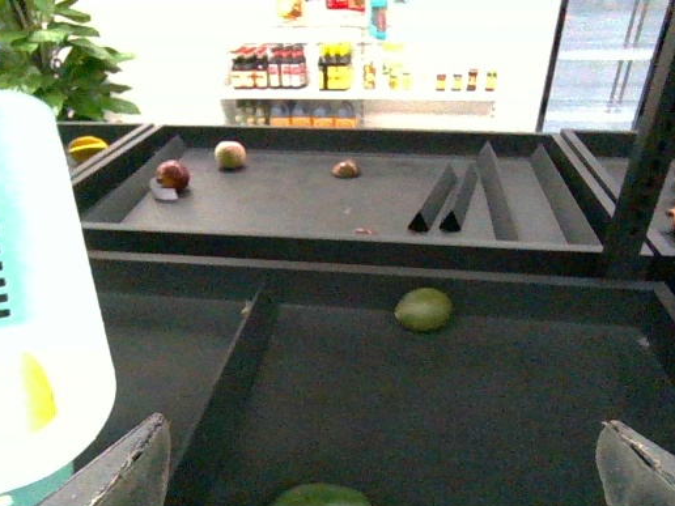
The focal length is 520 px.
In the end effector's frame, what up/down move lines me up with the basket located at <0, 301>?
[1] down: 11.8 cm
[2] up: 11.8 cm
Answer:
1
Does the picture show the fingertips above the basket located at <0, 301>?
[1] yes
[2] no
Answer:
2
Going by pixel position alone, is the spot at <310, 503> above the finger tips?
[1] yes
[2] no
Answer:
2
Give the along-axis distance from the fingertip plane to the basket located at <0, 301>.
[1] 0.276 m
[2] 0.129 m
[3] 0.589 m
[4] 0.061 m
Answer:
1
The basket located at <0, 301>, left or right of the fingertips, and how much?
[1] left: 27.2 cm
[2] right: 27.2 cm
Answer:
1
